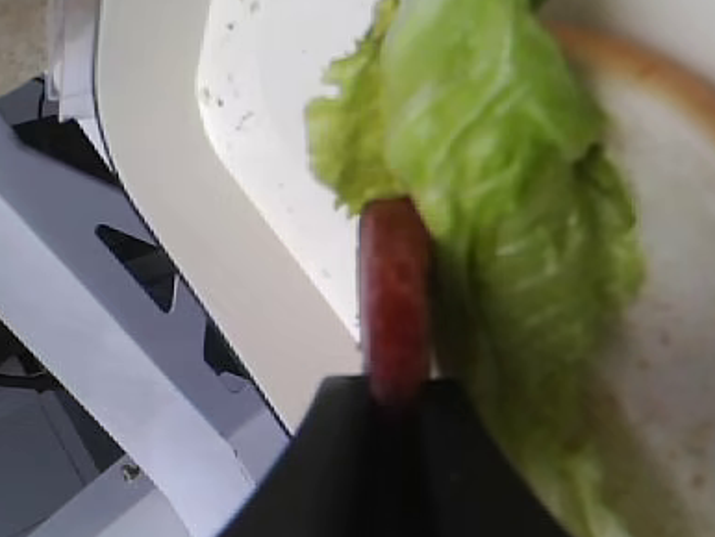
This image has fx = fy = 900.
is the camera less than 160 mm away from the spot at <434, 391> yes
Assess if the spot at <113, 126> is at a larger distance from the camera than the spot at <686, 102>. yes
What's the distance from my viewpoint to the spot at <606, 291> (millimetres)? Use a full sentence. Looking through the camera, the spot at <606, 291> is about 130 mm away.
